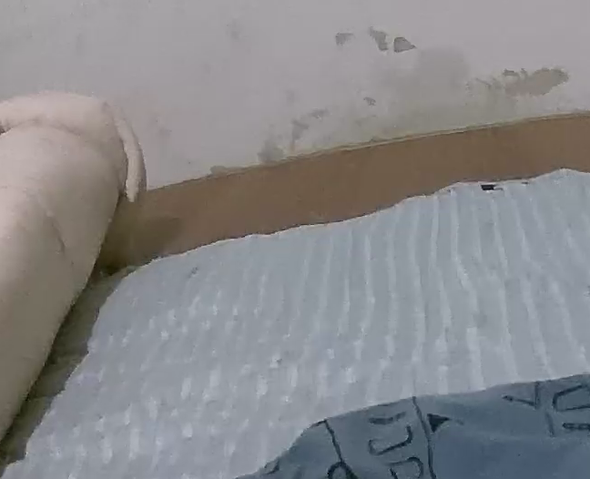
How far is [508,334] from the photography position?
14.72 inches

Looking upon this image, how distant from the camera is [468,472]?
0.21 m

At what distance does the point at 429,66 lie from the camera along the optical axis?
1.42 m

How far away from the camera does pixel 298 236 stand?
658 mm

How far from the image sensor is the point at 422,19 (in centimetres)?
138.9

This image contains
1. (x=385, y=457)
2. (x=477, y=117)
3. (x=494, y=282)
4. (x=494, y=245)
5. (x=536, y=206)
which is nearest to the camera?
(x=385, y=457)

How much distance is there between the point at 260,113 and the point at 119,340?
1.04 m

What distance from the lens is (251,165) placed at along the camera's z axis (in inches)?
61.33

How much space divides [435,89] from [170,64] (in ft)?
1.97

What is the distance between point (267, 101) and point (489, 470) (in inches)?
53.48

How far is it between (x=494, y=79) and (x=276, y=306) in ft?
3.48

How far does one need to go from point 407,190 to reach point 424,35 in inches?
22.41

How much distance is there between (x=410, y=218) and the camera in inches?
24.86

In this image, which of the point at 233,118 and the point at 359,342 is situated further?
the point at 233,118

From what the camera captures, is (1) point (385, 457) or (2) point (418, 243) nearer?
(1) point (385, 457)

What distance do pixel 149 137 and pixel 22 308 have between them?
3.779 ft

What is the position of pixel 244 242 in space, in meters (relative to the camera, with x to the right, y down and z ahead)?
(-0.052, 0.002, 0.697)

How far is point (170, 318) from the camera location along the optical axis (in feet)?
1.81

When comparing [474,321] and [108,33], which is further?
[108,33]

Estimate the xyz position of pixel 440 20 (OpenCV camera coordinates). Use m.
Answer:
(0.284, -0.478, 1.383)

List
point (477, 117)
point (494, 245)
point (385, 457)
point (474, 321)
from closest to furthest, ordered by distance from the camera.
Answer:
point (385, 457) < point (474, 321) < point (494, 245) < point (477, 117)

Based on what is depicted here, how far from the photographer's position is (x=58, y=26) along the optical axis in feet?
5.04

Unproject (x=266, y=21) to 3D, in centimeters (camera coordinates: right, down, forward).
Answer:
(-8.3, -48.2, 145.1)
